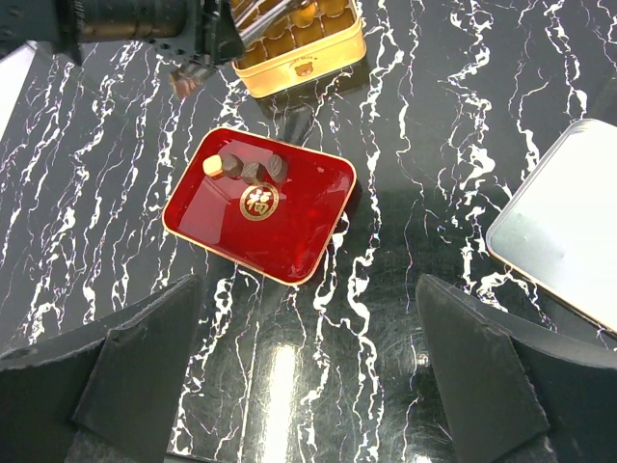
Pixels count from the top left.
- If the ratio of the length of the gold emblem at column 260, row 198 to the length of the glossy red tray at column 273, row 227 were reported as less than 1, would that be an error?
- No
- When carrying the gold emblem past obstacles, does the arm need less clearance than with the glossy red tray at column 273, row 227?
- Yes
